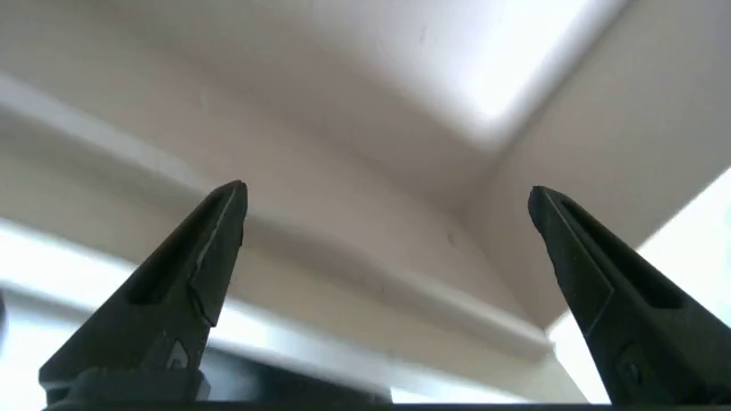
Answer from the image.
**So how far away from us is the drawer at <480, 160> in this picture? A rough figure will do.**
28 cm.

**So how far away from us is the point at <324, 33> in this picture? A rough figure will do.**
23 cm.

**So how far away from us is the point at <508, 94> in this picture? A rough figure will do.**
27 cm.

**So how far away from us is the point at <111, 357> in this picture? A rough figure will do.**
7 cm.

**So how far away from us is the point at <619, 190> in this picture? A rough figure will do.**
19 cm.

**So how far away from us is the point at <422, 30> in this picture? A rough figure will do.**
24 cm.

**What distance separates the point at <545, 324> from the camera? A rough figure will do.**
19 cm.

